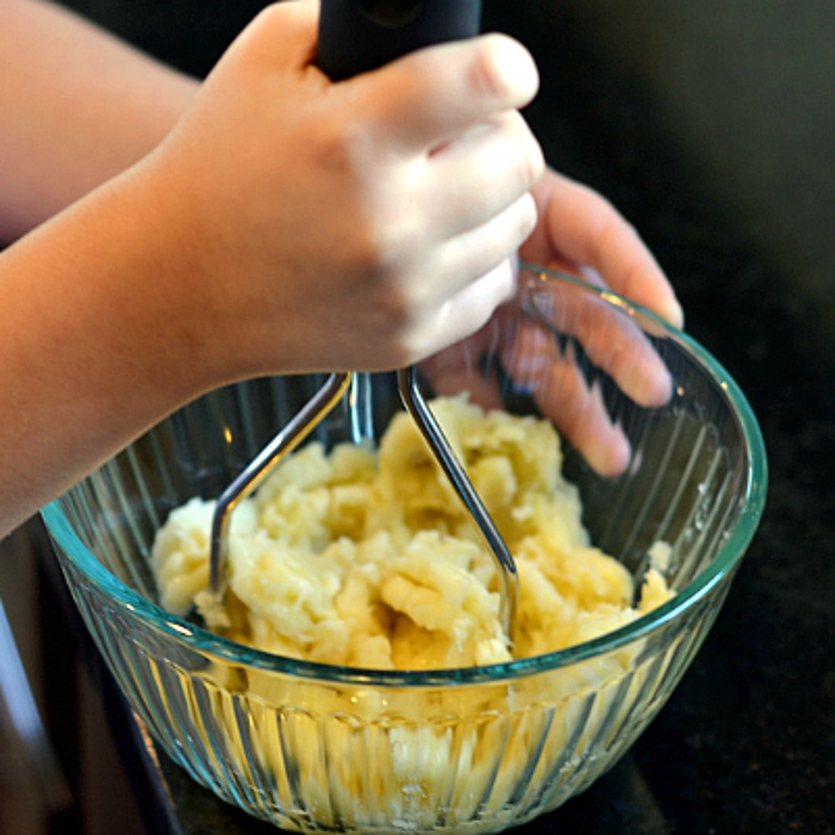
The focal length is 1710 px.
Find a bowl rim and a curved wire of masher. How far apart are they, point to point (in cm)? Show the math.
Bowl rim: at (486, 671), depth ≈ 45.9 cm
Curved wire of masher: at (434, 444), depth ≈ 50.4 cm
Gap in the image plane ≈ 6.1 cm
Depth gap = 50.4 - 45.9 = 4.5 cm
Total distance = √(gap in the image plane² + depth gap²) = √(6.1² + 4.5²) = 7.6 cm
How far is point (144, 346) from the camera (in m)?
0.466
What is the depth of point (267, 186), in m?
0.437
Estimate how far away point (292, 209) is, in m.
0.436
